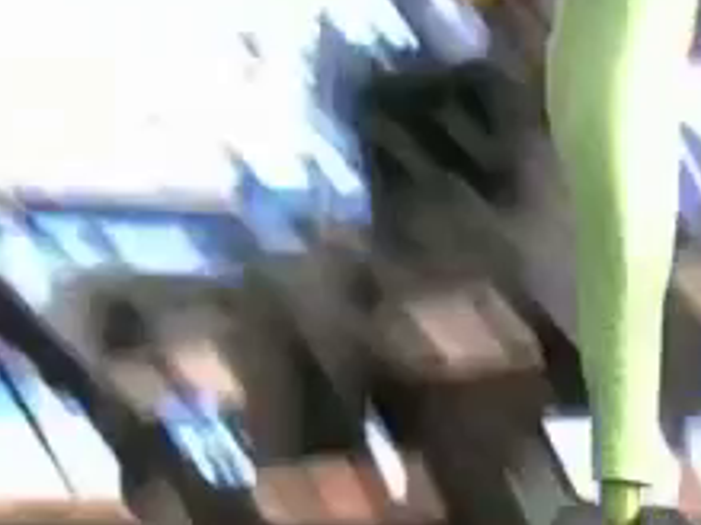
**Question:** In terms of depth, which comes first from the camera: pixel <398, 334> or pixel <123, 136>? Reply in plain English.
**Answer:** Pixel <398, 334>, it seems.

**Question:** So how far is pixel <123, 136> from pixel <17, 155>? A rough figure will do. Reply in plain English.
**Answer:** About 27 centimetres.

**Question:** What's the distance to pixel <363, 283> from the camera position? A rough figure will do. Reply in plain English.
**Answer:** Close to 26 centimetres.

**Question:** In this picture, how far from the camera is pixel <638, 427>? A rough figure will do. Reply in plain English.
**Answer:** Close to 11 centimetres.

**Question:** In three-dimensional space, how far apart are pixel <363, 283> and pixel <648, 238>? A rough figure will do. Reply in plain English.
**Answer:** Close to 15 centimetres.

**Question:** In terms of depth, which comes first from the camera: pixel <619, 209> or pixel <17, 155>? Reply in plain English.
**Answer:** The nearer one is pixel <619, 209>.

